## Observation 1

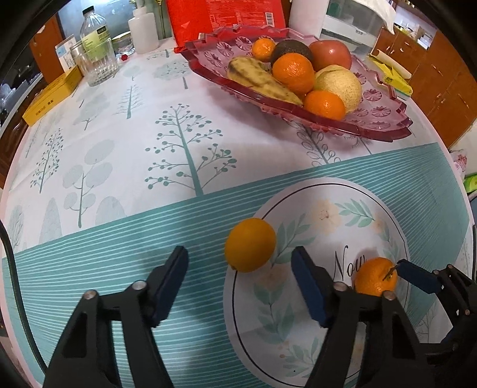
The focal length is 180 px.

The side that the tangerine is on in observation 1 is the right.
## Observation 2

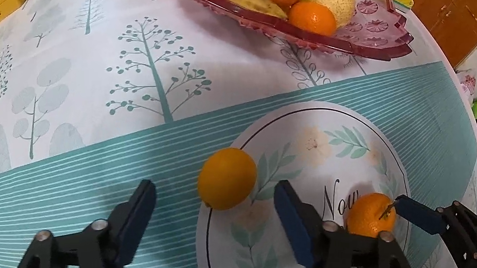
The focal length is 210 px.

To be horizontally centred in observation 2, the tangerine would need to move left.
